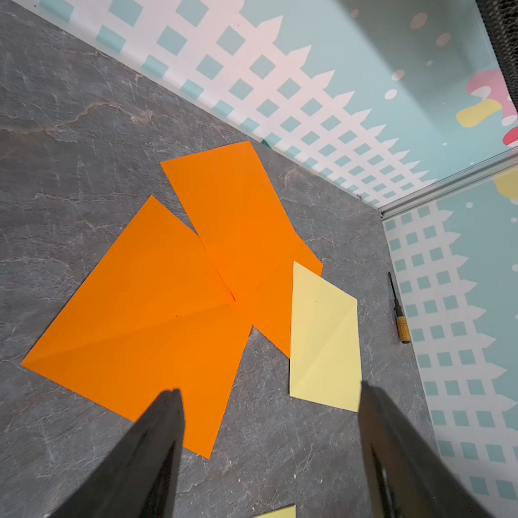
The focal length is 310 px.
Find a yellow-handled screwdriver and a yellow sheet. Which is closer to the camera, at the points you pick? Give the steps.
Yellow-handled screwdriver: at (403, 330), depth ≈ 69.2 cm
Yellow sheet: at (324, 340), depth ≈ 50.0 cm
Comparison: 50.0 < 69.2
Closer: yellow sheet
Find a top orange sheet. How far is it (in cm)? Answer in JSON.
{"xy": [227, 196], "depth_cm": 44.4}
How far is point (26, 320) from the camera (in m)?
0.24
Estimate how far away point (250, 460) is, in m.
0.34
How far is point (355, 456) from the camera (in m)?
0.46
